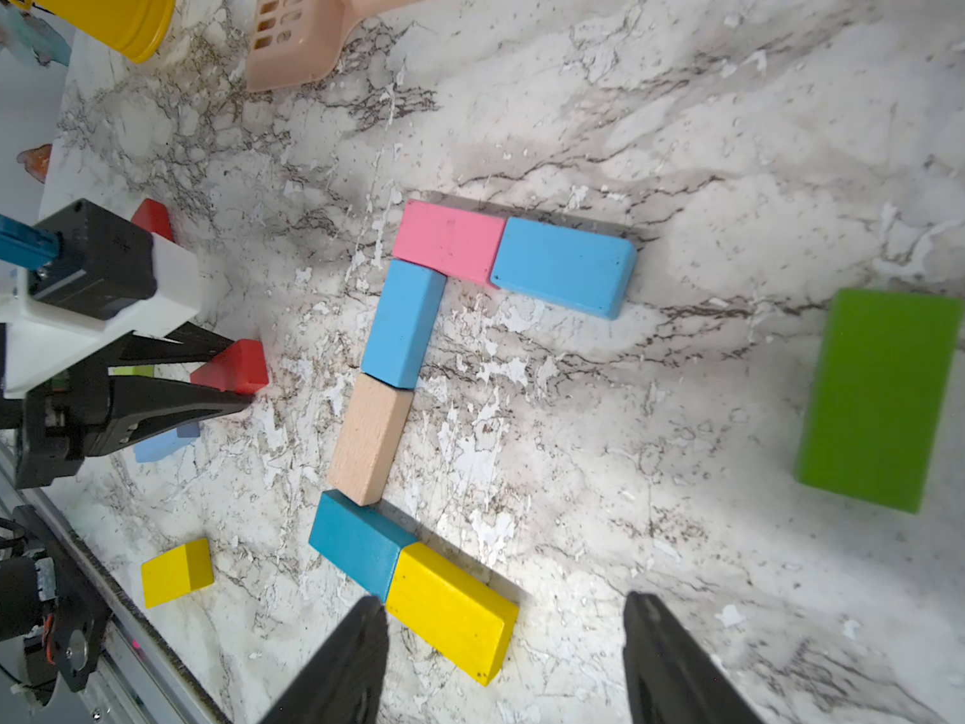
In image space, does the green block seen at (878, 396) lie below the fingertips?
no

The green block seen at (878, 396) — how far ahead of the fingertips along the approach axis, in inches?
2.1 inches

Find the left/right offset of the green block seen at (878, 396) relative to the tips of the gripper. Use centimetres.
right: 11.6 centimetres

